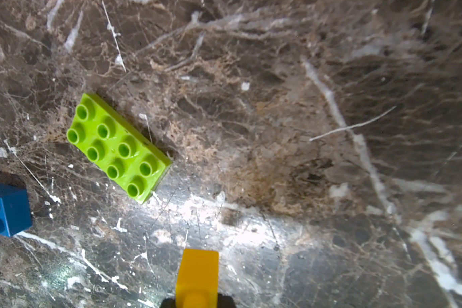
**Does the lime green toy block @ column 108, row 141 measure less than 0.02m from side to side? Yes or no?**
no

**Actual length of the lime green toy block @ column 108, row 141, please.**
0.062m

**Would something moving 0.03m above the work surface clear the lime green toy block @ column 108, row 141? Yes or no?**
yes

